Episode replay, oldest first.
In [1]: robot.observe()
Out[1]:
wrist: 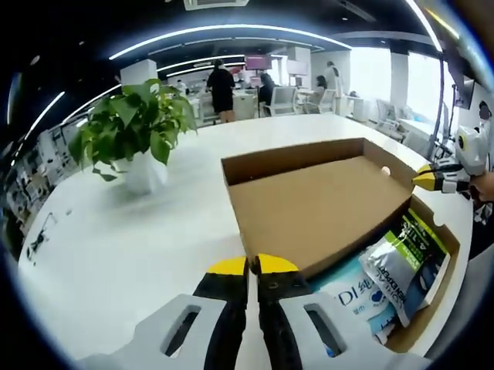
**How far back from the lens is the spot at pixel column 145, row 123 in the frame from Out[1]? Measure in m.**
0.284 m

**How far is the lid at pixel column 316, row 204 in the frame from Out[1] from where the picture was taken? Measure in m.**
0.193 m

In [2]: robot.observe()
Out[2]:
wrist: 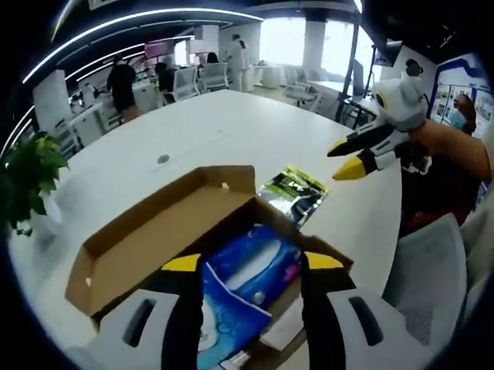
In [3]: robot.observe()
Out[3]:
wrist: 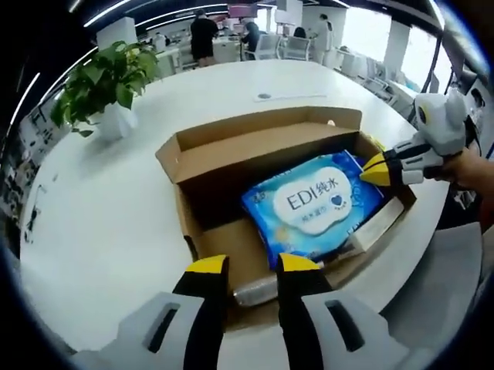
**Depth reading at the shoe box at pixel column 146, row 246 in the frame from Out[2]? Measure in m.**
0.178 m

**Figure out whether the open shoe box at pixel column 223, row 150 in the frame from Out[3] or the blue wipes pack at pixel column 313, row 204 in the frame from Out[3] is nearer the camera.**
the blue wipes pack

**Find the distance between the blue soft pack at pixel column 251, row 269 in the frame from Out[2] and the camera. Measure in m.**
0.173 m

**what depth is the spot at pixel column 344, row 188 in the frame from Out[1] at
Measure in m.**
0.210 m

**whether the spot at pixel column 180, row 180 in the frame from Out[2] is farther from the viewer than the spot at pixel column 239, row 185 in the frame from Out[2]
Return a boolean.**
true

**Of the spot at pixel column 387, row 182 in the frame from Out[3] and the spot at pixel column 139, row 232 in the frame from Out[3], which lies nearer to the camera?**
the spot at pixel column 387, row 182 in the frame from Out[3]

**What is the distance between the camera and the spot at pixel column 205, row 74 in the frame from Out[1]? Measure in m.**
5.066 m

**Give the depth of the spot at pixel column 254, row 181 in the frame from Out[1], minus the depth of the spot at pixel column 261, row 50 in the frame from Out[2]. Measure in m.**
-3.599 m

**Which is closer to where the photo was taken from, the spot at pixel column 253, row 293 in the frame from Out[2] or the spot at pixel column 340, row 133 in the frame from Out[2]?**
the spot at pixel column 253, row 293 in the frame from Out[2]

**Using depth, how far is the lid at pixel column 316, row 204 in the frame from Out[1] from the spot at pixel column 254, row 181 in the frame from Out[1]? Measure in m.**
0.094 m

